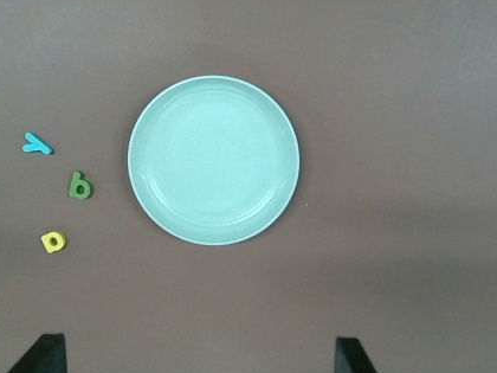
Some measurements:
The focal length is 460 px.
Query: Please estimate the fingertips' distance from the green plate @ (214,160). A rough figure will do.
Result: The green plate @ (214,160) is 40 centimeters away.
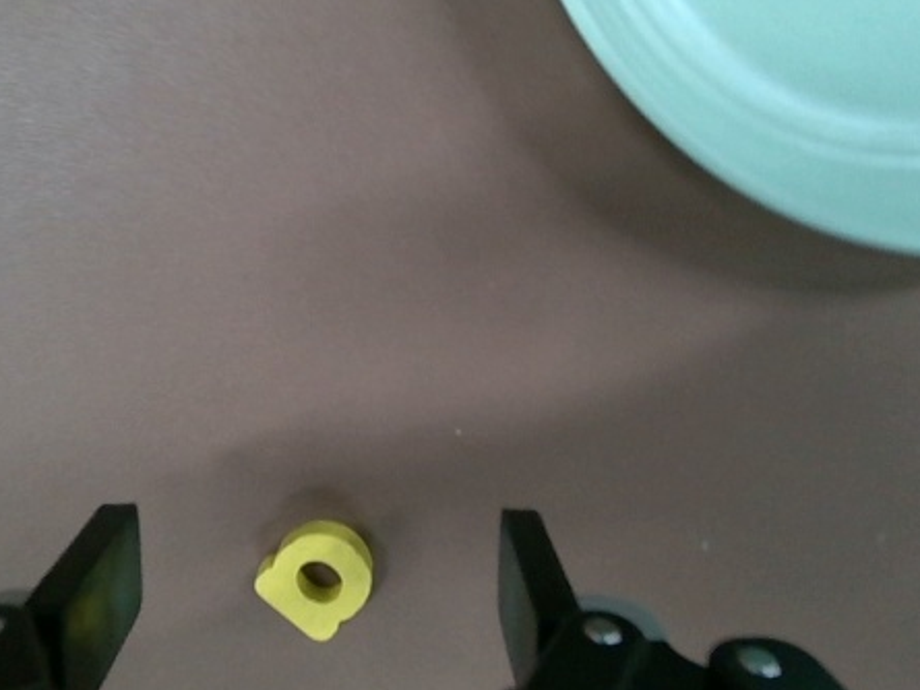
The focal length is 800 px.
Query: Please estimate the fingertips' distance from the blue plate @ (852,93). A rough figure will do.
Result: The blue plate @ (852,93) is 15 centimeters away.
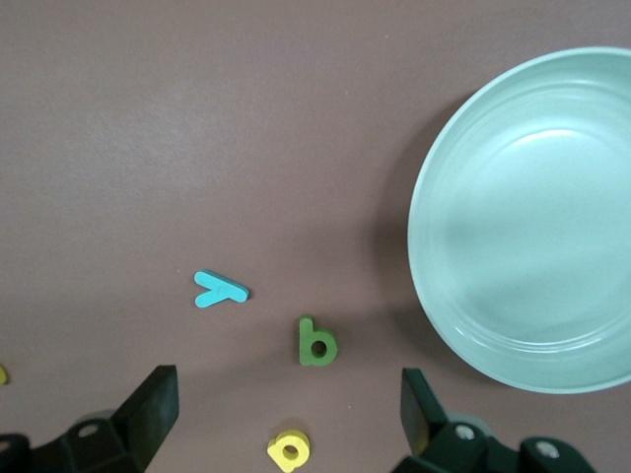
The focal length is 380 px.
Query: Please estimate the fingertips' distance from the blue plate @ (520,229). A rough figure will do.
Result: The blue plate @ (520,229) is 17 centimeters away.
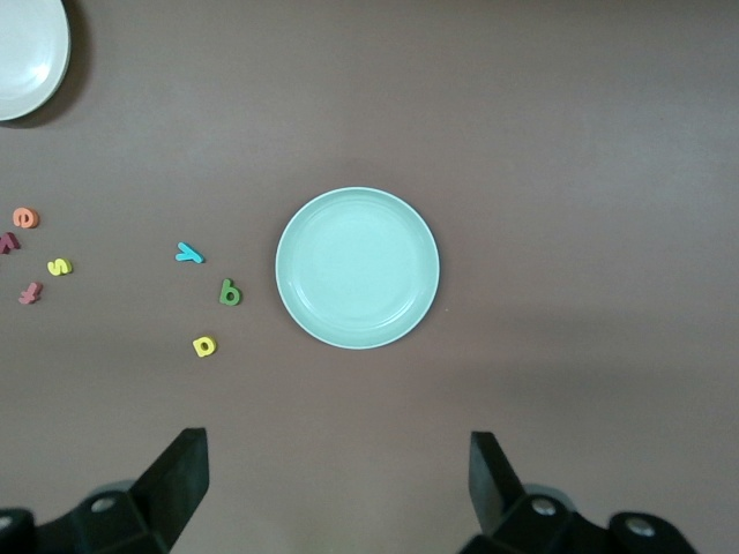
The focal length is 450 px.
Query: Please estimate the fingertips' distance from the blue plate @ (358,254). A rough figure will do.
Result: The blue plate @ (358,254) is 41 centimeters away.
